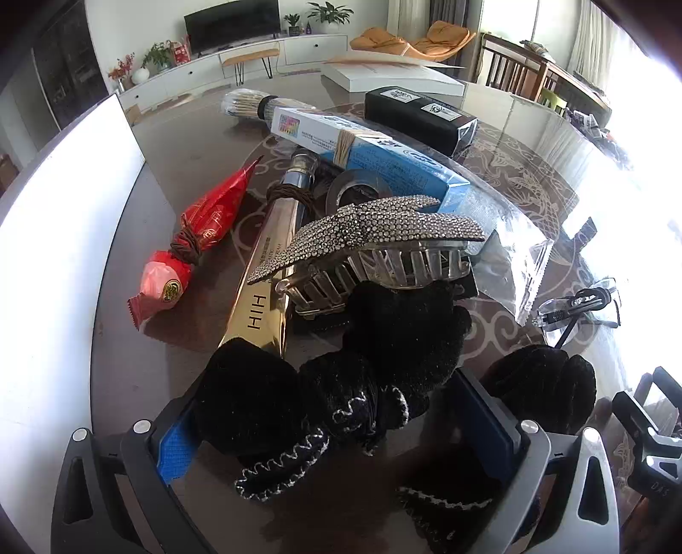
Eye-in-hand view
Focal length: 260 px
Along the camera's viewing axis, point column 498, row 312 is 13.1 cm out.
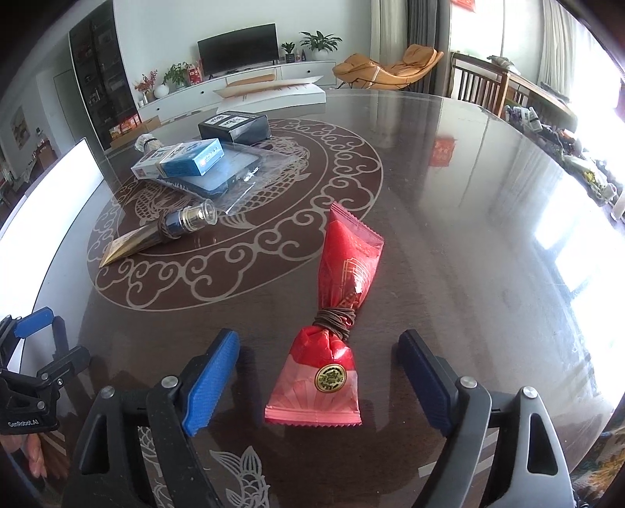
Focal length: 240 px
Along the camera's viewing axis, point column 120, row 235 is 19.6 cm out.
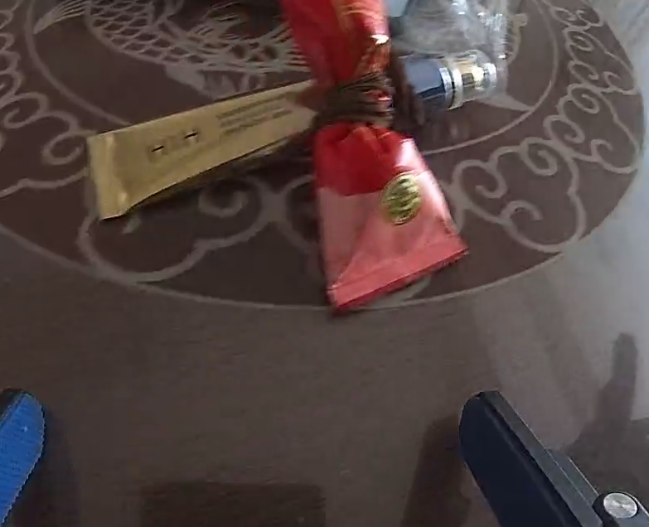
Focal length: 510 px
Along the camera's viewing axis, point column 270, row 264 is 14.1 cm out.
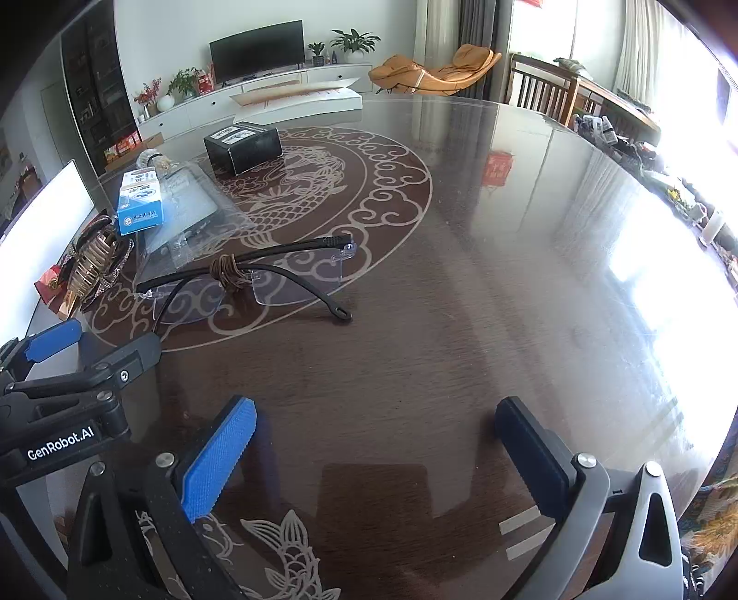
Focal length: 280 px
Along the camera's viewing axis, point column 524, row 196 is 21.9 cm out.
